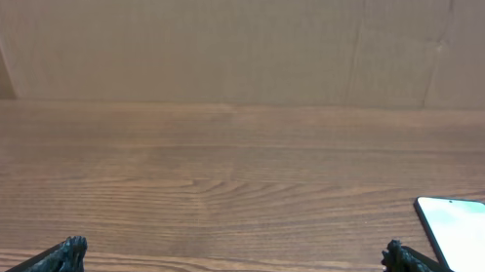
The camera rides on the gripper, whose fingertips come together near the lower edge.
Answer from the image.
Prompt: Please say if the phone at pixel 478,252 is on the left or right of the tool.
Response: It's right for the phone at pixel 478,252.

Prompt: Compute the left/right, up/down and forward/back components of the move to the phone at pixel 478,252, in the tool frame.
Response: It's 0.225 m right, 0.145 m down and 0.150 m forward in the gripper's frame.

